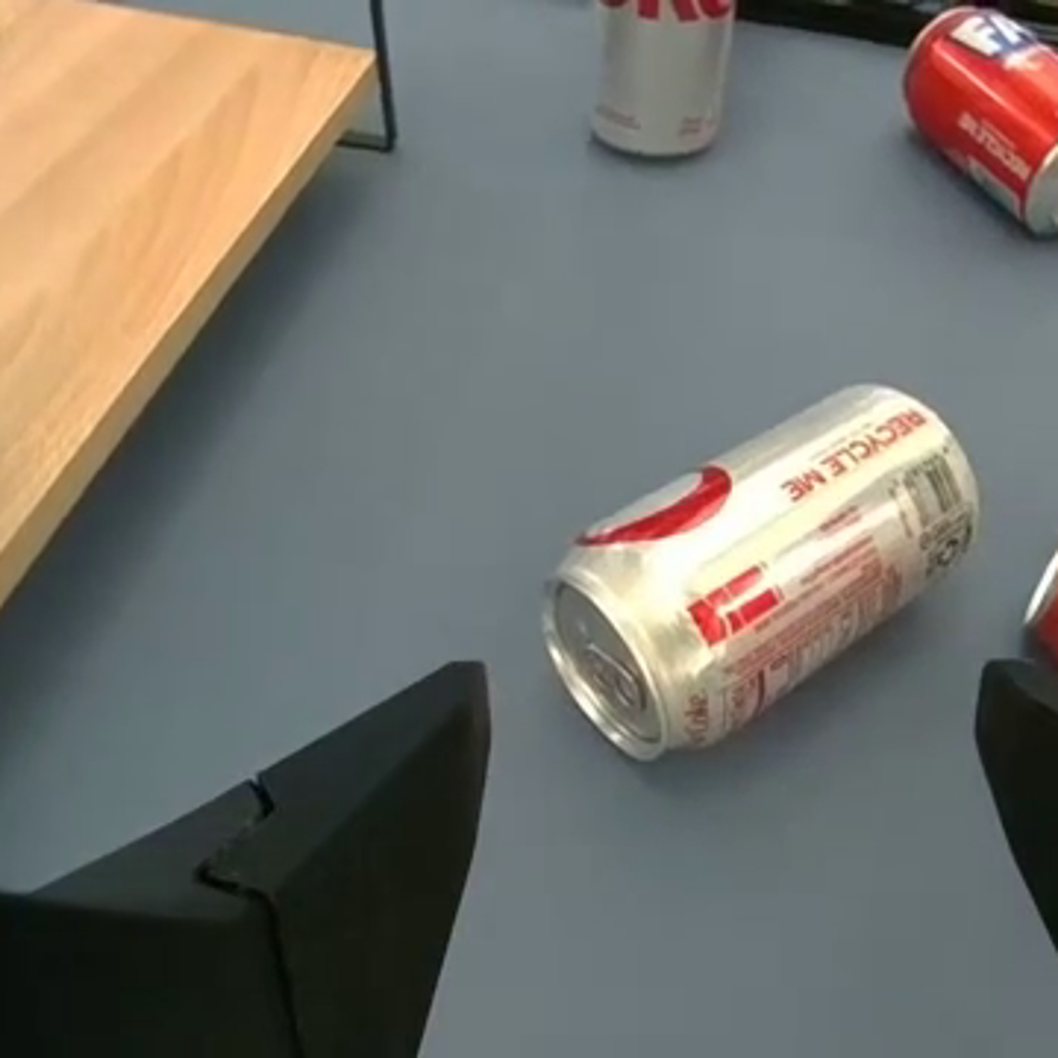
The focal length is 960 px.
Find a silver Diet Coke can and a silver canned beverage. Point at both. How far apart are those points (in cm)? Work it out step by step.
Silver Diet Coke can: at (674, 83), depth ~ 43.1 cm
Silver canned beverage: at (712, 592), depth ~ 22.7 cm
Gap in the image plane ~ 21.9 cm
Depth gap = 43.1 - 22.7 = 20.4 cm
Straight-line distance = sqrt(gap in the image plane**2 + depth gap**2) = sqrt(21.9**2 + 20.4**2) = 29.9 cm
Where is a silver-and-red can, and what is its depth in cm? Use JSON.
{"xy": [1033, 127], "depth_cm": 42.2}
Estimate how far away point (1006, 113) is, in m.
0.431
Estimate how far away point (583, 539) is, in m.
0.242
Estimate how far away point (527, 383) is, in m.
0.352
